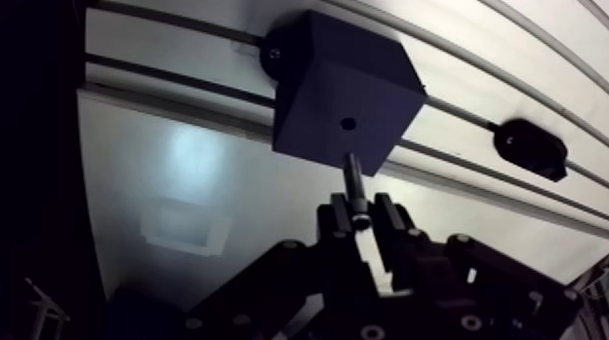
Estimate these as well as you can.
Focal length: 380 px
Distance (the small ear at (271, 56), the dark blue block at (345, 93))	7 centimeters
Distance (the point at (238, 130), the point at (534, 94))	27 centimeters
Distance (the point at (514, 70), the point at (569, 77))	7 centimeters
